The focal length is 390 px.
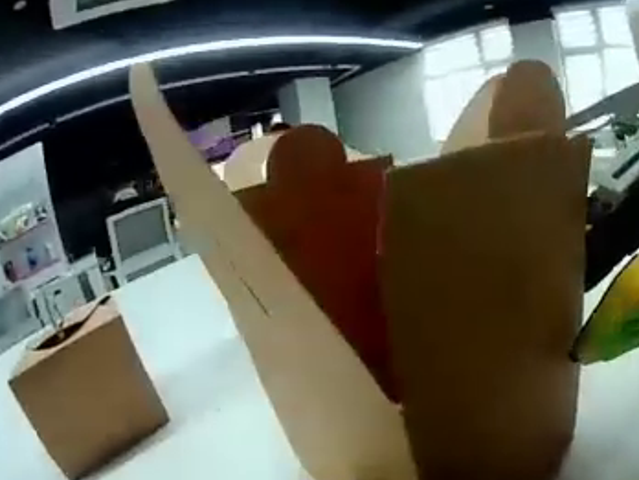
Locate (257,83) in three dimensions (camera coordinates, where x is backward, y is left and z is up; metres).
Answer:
(-5.790, 1.077, 2.478)

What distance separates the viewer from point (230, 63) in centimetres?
470.0

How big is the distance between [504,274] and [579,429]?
0.389 ft

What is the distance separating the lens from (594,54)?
330.6cm

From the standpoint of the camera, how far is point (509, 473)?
3.63 inches

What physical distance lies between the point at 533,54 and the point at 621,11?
1296 millimetres

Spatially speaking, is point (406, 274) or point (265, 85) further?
point (265, 85)

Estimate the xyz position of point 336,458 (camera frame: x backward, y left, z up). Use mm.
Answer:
(-105, -3, -66)

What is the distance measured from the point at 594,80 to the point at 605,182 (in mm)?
4758

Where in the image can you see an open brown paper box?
(472,320)

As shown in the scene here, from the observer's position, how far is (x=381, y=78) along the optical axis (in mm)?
5721

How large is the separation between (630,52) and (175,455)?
4955mm

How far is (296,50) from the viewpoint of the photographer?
4848mm

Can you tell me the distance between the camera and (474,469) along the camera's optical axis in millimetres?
85

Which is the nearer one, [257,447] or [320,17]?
[257,447]

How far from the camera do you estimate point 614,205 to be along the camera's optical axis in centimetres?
12.8

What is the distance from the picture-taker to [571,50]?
3.504 m

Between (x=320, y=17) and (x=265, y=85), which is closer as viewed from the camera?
(x=320, y=17)
